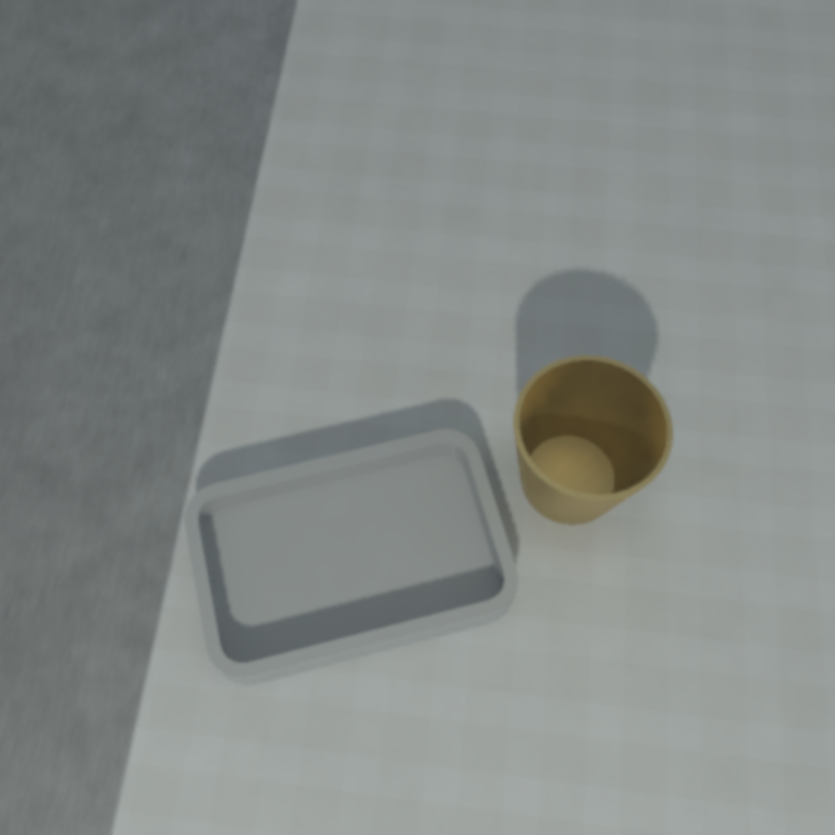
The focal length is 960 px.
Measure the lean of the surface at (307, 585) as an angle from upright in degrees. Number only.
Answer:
90
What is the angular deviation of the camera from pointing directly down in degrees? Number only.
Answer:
24
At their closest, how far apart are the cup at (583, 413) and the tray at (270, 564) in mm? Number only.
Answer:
18
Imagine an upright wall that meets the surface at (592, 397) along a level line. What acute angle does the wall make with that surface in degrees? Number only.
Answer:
9
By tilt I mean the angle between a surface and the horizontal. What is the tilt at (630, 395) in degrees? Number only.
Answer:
80
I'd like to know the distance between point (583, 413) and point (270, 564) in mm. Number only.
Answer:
201
